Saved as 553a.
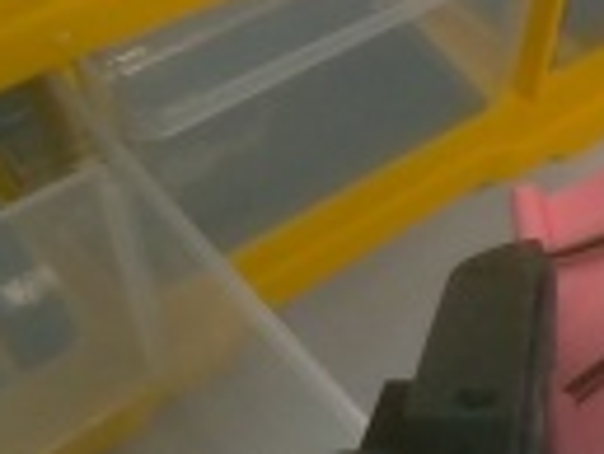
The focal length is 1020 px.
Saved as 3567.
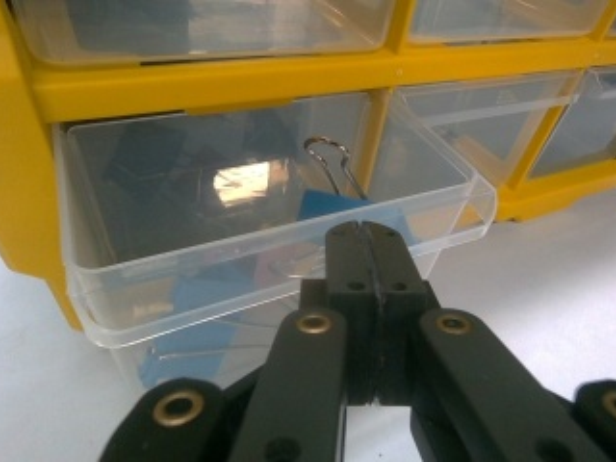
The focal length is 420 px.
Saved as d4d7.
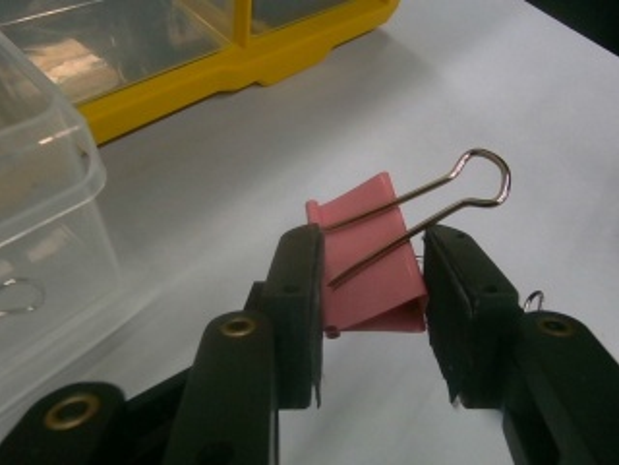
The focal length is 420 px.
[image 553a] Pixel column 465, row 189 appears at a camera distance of 11.0 inches.
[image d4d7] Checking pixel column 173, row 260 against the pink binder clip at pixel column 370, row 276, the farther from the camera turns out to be pixel column 173, row 260.
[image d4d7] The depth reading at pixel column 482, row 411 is 6.7 inches.
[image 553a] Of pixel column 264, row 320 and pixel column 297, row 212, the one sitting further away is pixel column 297, row 212.
